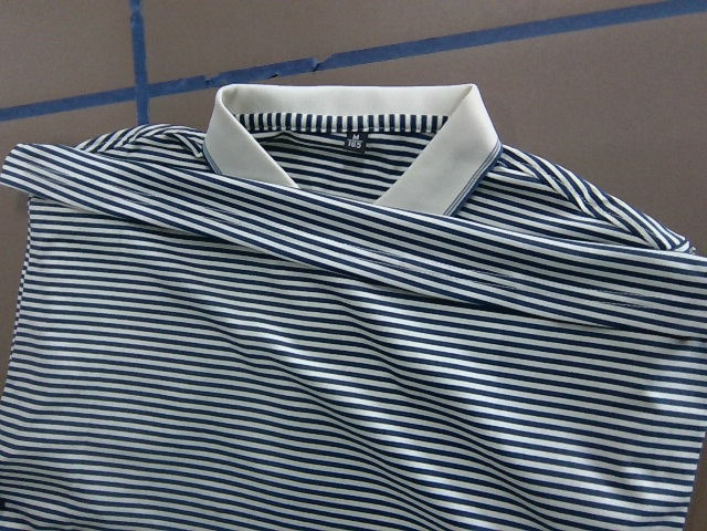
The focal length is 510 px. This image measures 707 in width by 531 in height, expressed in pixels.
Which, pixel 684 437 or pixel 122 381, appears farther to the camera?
pixel 122 381

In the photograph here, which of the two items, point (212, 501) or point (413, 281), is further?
point (212, 501)

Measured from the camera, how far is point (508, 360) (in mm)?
297

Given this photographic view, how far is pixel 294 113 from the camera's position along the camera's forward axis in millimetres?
321

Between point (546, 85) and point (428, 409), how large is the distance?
8.35 inches

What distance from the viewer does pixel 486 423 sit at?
29.5 centimetres

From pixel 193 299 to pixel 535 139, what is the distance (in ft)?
0.777

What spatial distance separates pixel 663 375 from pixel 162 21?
15.51 inches

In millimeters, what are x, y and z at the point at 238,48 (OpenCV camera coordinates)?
(-80, -147, 349)

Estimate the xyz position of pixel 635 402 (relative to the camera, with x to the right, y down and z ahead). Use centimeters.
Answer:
(16.0, 7.9, 29.1)

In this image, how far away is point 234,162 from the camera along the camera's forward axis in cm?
31.5

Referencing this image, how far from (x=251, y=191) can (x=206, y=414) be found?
0.144 metres

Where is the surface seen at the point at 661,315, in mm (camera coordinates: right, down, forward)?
(172, 29, 286)

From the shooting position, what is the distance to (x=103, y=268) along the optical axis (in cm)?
33.7

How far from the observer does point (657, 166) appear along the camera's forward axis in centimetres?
30.6

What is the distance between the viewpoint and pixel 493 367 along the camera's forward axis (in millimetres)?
298

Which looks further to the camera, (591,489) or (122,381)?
(122,381)

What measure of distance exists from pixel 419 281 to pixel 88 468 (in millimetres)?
249

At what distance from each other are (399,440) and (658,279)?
0.567 feet

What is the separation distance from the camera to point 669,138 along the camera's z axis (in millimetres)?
306

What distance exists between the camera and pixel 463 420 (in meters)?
0.297
